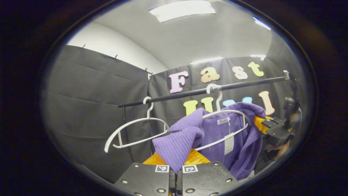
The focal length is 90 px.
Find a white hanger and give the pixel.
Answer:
[226, 138]

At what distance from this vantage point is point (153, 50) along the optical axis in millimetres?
2257

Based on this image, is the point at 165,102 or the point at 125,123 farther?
the point at 165,102

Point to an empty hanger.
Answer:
(136, 133)

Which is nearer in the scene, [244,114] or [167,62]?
[244,114]

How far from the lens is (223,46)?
179.5 centimetres

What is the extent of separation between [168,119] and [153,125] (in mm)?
212

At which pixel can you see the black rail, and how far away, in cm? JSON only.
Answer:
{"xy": [190, 94], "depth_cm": 28.7}

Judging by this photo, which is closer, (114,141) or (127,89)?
(114,141)

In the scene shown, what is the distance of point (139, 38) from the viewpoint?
1.657m

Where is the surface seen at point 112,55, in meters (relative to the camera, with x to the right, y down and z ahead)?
(-1.020, -0.818, 0.992)

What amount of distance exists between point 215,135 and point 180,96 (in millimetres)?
189

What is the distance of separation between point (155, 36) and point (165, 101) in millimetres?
2030

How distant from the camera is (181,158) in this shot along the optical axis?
7.4 centimetres

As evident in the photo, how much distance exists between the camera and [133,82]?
45.24 inches

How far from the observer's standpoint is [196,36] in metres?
1.668

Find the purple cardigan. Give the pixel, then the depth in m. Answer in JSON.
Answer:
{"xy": [214, 132], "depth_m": 0.221}

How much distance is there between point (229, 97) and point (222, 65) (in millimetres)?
541

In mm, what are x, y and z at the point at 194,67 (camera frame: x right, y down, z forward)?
(311, -538, 1181)

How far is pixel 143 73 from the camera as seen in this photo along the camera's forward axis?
4.588 feet

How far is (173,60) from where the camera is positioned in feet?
9.431
